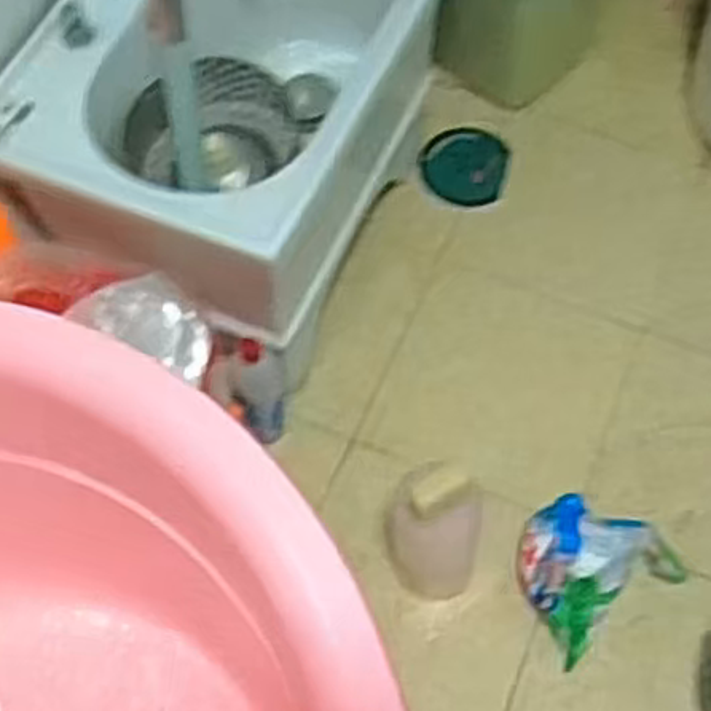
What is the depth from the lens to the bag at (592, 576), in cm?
140.4
